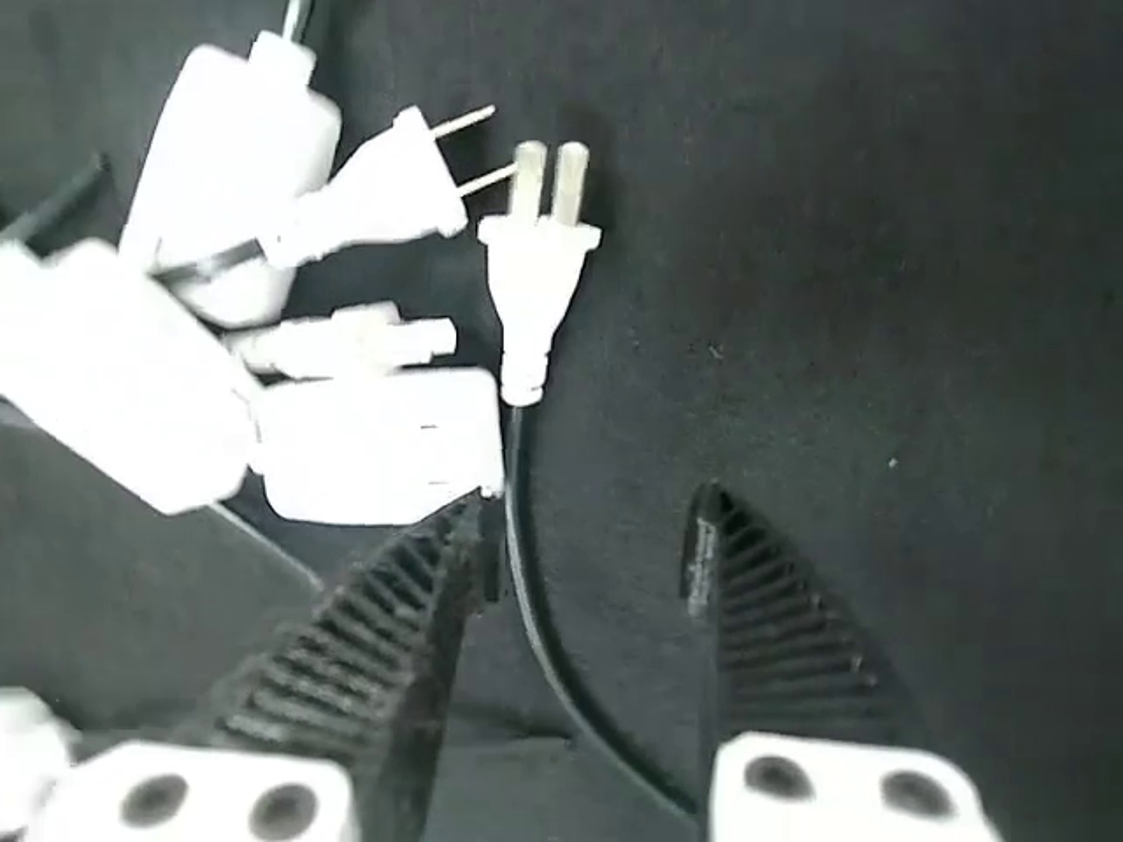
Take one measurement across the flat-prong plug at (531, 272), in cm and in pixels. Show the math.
Real size ≈ 1.9 cm
Edge pixels: (487, 279), (583, 265)
Size in the image = sqrt((583 - 487)^2 + (279 - 265)^2) = 97 px
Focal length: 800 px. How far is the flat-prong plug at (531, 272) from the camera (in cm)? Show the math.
Depth = focal length * real size / size in the image = 800 * 1.9 / 97 = 15.7 cm
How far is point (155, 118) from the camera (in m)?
0.174
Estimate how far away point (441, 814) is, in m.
0.197
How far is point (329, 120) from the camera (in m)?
0.164
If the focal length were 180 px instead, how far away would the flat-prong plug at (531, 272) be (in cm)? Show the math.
Depth = focal length * real size / size in the image = 180 * 1.9 / 97 = 3.5 cm
